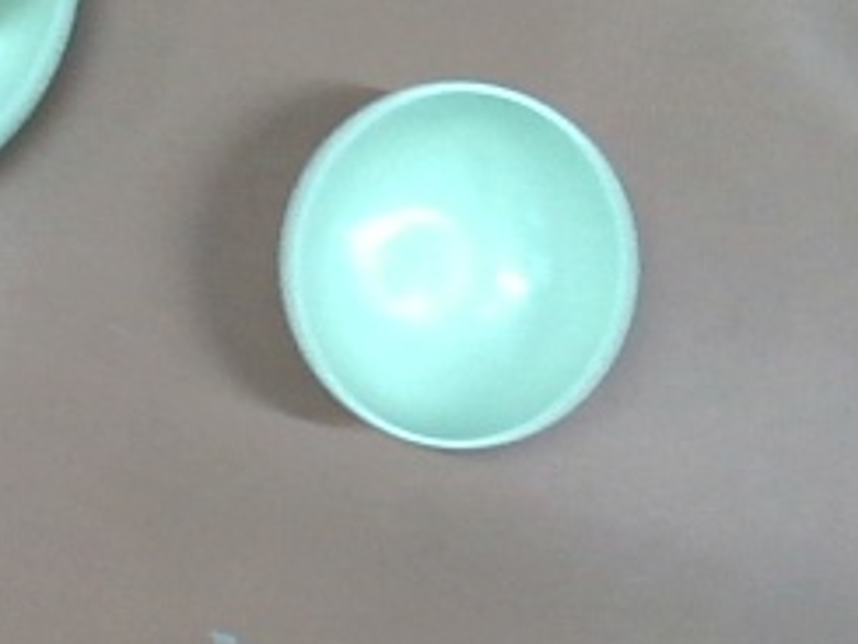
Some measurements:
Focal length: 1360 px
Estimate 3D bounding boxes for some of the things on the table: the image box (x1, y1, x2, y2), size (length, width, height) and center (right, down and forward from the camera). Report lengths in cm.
- mint green bowl: [280, 80, 641, 452]; [13.7, 13.4, 4.2]; [0.8, -2.0, 55.2] cm

